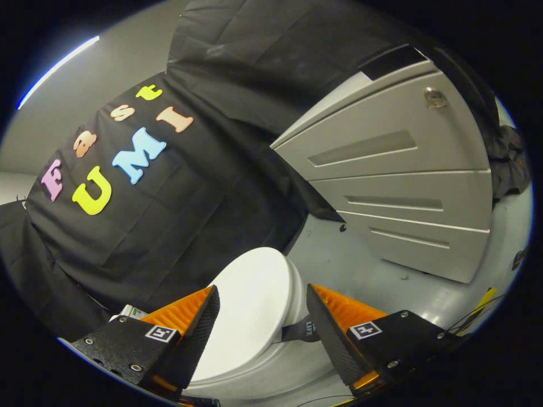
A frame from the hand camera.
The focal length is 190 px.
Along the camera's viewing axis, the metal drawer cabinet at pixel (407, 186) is 21 cm out.
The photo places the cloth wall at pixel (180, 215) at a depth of 100 cm.
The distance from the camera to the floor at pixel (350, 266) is 64 cm.
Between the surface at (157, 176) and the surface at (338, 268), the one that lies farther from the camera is the surface at (157, 176).
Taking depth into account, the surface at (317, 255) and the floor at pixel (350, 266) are 21 cm apart.
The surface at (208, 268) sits 99 cm from the camera.
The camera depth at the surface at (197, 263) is 97 cm.
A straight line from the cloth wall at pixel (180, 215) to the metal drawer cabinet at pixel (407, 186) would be 107 cm long.
